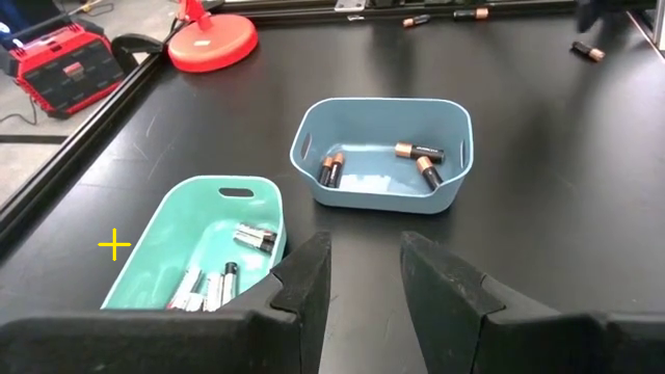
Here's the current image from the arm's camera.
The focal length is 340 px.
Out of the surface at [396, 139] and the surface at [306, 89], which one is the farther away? the surface at [306, 89]
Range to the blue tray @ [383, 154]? about 36.2 centimetres
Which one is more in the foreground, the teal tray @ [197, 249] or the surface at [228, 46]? the teal tray @ [197, 249]
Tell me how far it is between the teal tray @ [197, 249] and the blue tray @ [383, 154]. about 20.9 centimetres
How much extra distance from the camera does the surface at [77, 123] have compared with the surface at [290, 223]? about 209.5 centimetres
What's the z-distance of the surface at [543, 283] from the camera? about 26.2 centimetres
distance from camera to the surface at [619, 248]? about 27.2 centimetres
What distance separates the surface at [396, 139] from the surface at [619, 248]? about 21.5 centimetres
